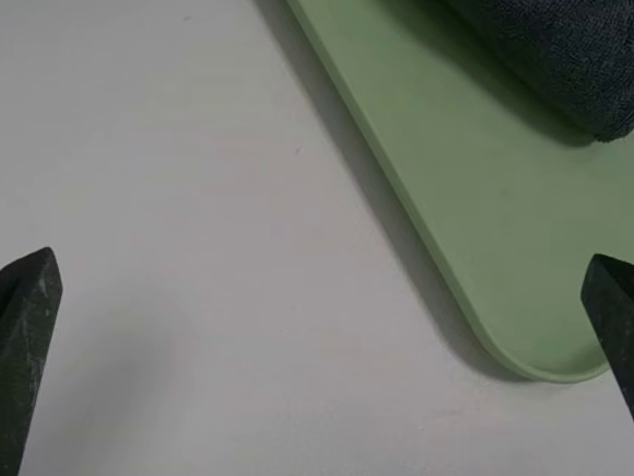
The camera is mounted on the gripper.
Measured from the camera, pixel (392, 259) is 9.9 in away.
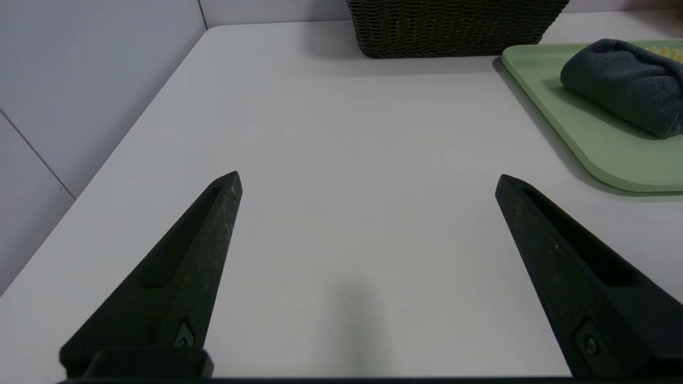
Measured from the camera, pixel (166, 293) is 2.9 in away.
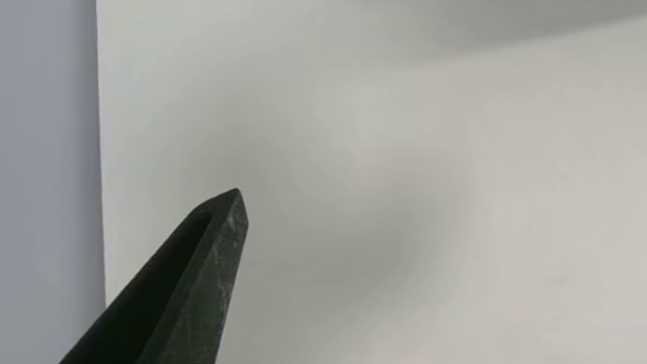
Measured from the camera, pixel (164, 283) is 3.8 in away.
